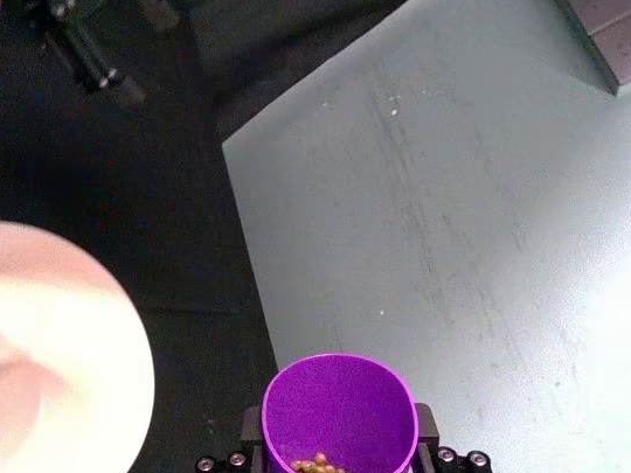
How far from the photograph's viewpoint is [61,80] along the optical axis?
0.389 m

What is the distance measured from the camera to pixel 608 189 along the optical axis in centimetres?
64.3

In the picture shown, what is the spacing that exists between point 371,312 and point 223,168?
351 mm

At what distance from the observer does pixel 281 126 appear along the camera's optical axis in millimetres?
921

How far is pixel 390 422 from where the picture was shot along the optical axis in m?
0.158

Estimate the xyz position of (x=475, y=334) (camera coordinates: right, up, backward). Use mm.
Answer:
(237, -146, -682)

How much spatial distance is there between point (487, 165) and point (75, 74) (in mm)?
605

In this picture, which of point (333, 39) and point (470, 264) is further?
point (333, 39)

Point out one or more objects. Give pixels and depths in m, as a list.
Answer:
- cup (339, 411): 0.166 m
- bowl (140, 359): 0.249 m

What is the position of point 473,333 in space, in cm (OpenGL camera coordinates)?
(23.6, -14.5, -68.3)

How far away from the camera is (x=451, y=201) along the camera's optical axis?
737 millimetres

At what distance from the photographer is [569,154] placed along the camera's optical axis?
674 mm

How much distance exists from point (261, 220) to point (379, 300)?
0.950 ft

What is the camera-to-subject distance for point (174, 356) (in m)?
0.371

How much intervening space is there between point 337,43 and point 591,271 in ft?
1.729

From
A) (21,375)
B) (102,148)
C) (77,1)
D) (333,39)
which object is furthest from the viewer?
(333,39)

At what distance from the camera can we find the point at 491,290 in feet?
2.244

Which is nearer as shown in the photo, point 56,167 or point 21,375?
point 21,375
